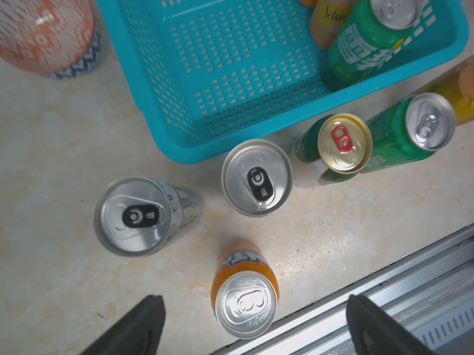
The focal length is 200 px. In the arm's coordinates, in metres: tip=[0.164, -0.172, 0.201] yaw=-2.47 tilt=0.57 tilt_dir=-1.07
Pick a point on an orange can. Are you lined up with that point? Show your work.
Orange can: at (245, 293)
Going straight down, the gripper lands at: (239, 252)
Gap right in the picture ≈ 0.004 m
Gap up in the picture ≈ -0.027 m
Picture right, in the arm's axes = (cos(yaw), sin(yaw)) = (cos(-2.47), sin(-2.47)) = (-0.783, -0.622)
Picture up, in the arm's axes = (-sin(yaw), cos(yaw)) = (0.622, -0.783)
Move = gap right × picture right + gap up × picture up = 0.004 × (-0.783, -0.622) + (-0.027) × (0.622, -0.783) = (-0.020, 0.019) m
Target = tip + move = (0.164, -0.172) + (-0.020, 0.019) = (0.144, -0.153) m
Distance to move = √((-0.020)² + 0.019²) = 0.028 m
Lined up (within 0.02 m)? 0.028 ≥ 0.02, so no
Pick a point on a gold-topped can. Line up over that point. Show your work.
Gold-topped can: at (330, 153)
Going straight down, the gripper lands at: (239, 252)
Gap right in the picture ≈ 0.085 m
Gap up in the picture ≈ 0.089 m
Picture right, in the arm's axes = (cos(yaw), sin(yaw)) = (cos(-2.47), sin(-2.47)) = (-0.783, -0.622)
Picture up, in the arm's axes = (-sin(yaw), cos(yaw)) = (0.622, -0.783)
Move = gap right × picture right + gap up × picture up = 0.085 × (-0.783, -0.622) + 0.089 × (0.622, -0.783) = (-0.011, -0.123) m
Target = tip + move = (0.164, -0.172) + (-0.011, -0.123) = (0.153, -0.295) m
Distance to move = √((-0.011)² + (-0.123)²) = 0.123 m
Lined up to begin with (within 0.02 m)? 0.123 ≥ 0.02, so no
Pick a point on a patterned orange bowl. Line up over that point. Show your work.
Patterned orange bowl: at (38, 32)
Going straight down, the gripper lands at: (239, 252)
Gap right in the picture ≈ -0.205 m
Gap up in the picture ≈ 0.210 m
Picture right, in the arm's axes = (cos(yaw), sin(yaw)) = (cos(-2.47), sin(-2.47)) = (-0.783, -0.622)
Picture up, in the arm's axes = (-sin(yaw), cos(yaw)) = (0.622, -0.783)
Move = gap right × picture right + gap up × picture up = -0.205 × (-0.783, -0.622) + 0.210 × (0.622, -0.783) = (0.291, -0.037) m
Target = tip + move = (0.164, -0.172) + (0.291, -0.037) = (0.455, -0.209) m
Distance to move = √(0.291² + (-0.037)²) = 0.293 m
Lined up to begin with (within 0.02 m)? 0.293 ≥ 0.02, so no
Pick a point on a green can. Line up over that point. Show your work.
Green can: at (377, 26)
Going straight down, the gripper lands at: (239, 252)
Gap right in the picture ≈ 0.135 m
Gap up in the picture ≈ 0.208 m
Picture right, in the arm's axes = (cos(yaw), sin(yaw)) = (cos(-2.47), sin(-2.47)) = (-0.783, -0.622)
Picture up, in the arm's axes = (-sin(yaw), cos(yaw)) = (0.622, -0.783)
Move = gap right × picture right + gap up × picture up = 0.135 × (-0.783, -0.622) + 0.208 × (0.622, -0.783) = (0.024, -0.247) m
Target = tip + move = (0.164, -0.172) + (0.024, -0.247) = (0.188, -0.419) m
Distance to move = √(0.024² + (-0.247)²) = 0.248 m
Lined up to begin with (within 0.02 m)? 0.248 ≥ 0.02, so no
